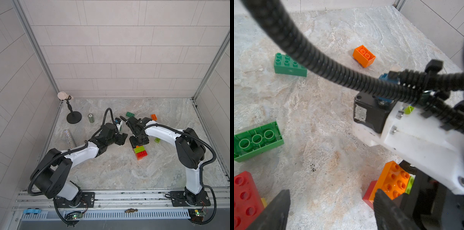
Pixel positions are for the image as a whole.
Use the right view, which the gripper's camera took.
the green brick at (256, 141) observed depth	18 cm.
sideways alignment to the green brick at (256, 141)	11 cm to the left.
